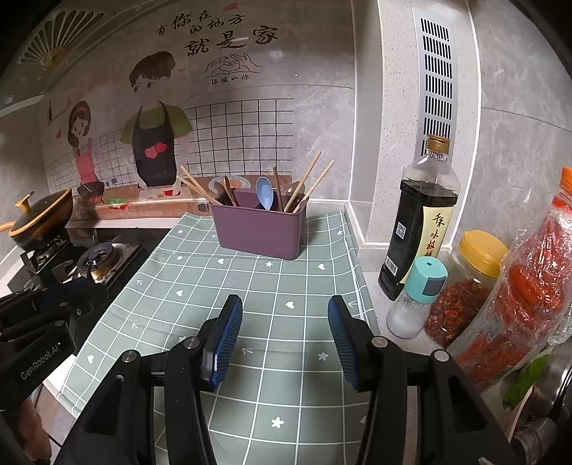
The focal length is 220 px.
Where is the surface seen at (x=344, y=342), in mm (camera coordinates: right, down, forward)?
(26, 44, 88)

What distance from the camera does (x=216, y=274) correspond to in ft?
1.31

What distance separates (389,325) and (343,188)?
36.1cm

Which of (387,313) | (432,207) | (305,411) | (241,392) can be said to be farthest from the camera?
(387,313)

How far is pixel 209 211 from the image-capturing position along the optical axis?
59.2 centimetres

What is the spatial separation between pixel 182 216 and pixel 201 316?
35.4 cm

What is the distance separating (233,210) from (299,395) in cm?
33.2

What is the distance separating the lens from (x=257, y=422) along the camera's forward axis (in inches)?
7.23

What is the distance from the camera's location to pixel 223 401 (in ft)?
0.67

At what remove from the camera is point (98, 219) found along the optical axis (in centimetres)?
64.5

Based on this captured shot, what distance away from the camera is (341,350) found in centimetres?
9.0

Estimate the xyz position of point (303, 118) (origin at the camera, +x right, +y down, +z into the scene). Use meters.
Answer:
(0.043, -0.287, 0.450)

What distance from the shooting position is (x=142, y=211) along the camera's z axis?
61.2cm

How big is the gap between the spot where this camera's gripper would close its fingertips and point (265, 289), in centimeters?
24.8

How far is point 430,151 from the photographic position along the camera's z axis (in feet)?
0.75

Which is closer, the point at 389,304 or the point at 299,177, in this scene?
the point at 389,304

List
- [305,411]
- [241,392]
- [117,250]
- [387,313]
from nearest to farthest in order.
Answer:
[305,411] → [241,392] → [387,313] → [117,250]

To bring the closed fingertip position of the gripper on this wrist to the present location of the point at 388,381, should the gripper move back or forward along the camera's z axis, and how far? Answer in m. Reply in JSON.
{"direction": "back", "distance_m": 0.074}

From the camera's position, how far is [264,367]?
0.25 metres

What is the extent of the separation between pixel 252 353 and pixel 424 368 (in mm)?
246

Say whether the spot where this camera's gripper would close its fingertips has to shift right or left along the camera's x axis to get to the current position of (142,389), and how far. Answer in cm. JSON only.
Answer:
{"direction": "left", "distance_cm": 5.2}

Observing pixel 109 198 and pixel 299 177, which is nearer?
pixel 299 177

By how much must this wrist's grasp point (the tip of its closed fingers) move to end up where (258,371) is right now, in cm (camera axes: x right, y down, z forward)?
(-3.4, 12.5, 11.4)

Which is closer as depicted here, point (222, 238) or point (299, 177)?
point (222, 238)

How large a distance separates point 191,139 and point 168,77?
200 millimetres

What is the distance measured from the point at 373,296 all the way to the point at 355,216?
0.20 meters

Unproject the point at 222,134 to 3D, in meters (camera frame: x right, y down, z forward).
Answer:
(-0.154, -0.270, 0.484)
